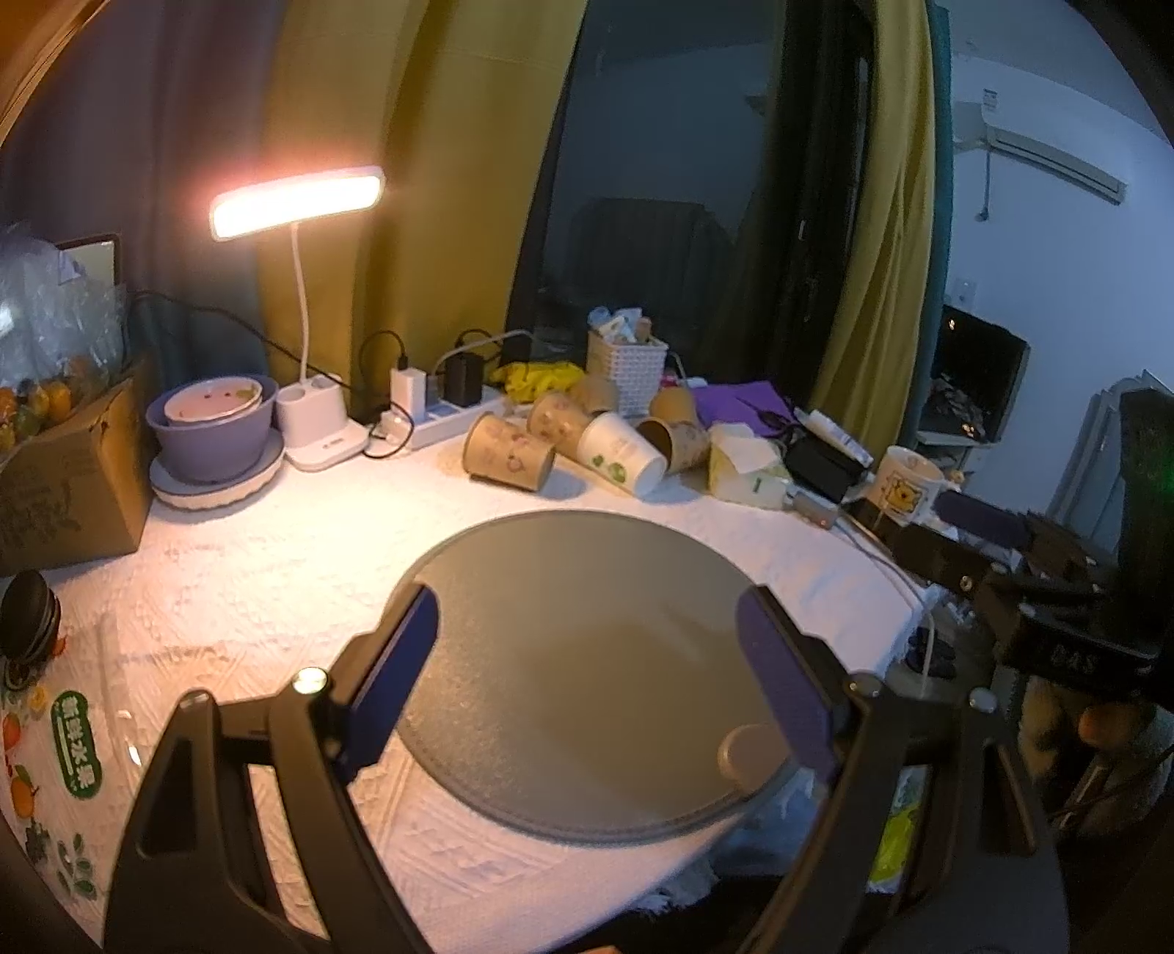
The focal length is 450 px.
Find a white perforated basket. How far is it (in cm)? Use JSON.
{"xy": [633, 365], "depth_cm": 65.1}
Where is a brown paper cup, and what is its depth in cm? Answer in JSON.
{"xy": [499, 452], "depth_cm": 44.8}
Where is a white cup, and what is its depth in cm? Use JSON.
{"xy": [613, 448], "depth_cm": 48.2}
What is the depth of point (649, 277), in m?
0.857
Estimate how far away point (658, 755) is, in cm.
22.8
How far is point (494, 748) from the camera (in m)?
0.221
